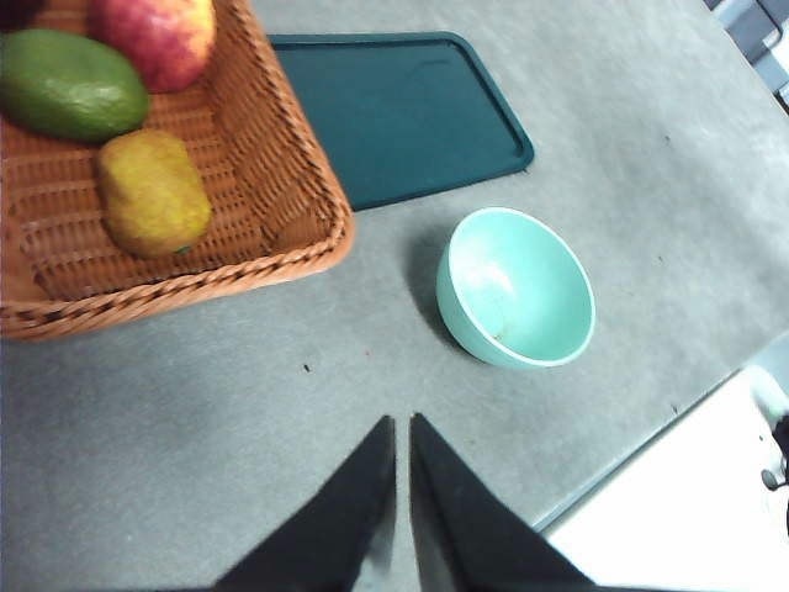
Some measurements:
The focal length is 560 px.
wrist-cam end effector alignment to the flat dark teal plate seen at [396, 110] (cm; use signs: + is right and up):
[-0.8, +5.3]
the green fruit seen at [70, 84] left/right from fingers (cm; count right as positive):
-17.5
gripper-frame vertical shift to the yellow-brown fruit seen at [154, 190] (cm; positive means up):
+2.0
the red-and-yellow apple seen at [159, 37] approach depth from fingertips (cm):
24.8
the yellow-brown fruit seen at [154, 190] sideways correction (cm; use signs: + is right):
-13.1
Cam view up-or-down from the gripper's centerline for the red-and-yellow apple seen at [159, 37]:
up
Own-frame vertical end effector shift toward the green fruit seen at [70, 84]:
up
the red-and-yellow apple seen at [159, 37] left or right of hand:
left
